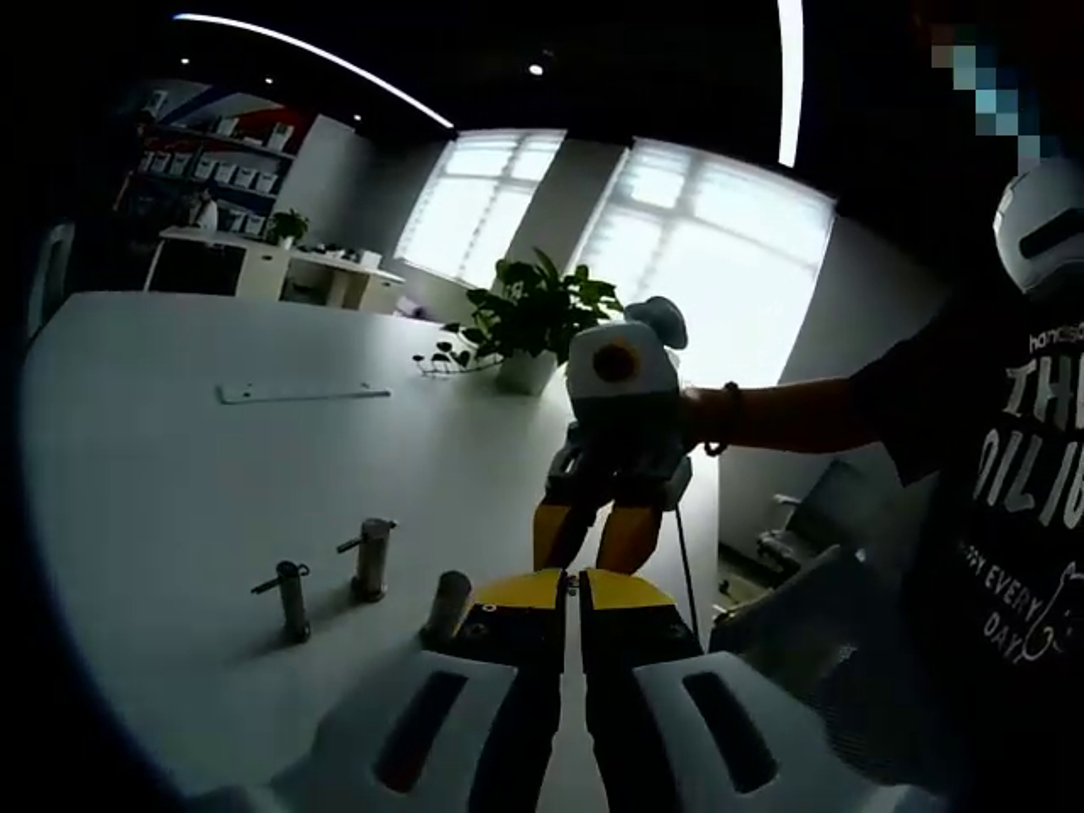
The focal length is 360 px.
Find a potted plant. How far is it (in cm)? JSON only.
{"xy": [525, 326], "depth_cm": 82.3}
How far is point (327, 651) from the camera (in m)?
0.149
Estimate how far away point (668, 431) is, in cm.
23.0
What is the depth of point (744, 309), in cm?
223.9
